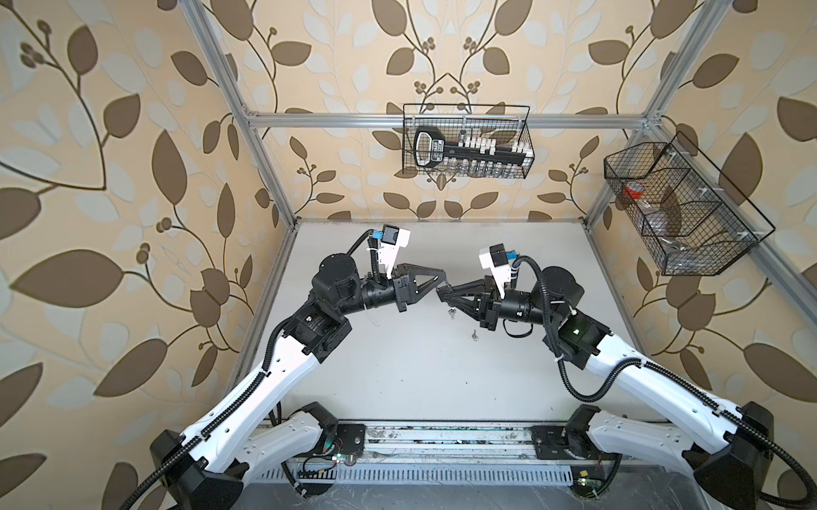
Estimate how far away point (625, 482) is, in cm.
70.0
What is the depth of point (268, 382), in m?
0.441
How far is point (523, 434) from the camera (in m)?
0.770
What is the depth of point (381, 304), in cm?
55.1
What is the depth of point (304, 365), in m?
0.465
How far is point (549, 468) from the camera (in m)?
0.721
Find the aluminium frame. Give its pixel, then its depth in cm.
(286, 243), 123.1 cm
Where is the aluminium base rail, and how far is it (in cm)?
(458, 454), 74.4 cm
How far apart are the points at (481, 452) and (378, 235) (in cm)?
58.5
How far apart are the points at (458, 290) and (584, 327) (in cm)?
22.2
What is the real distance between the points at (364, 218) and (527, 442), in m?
0.922
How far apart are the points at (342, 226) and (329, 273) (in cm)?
78.4
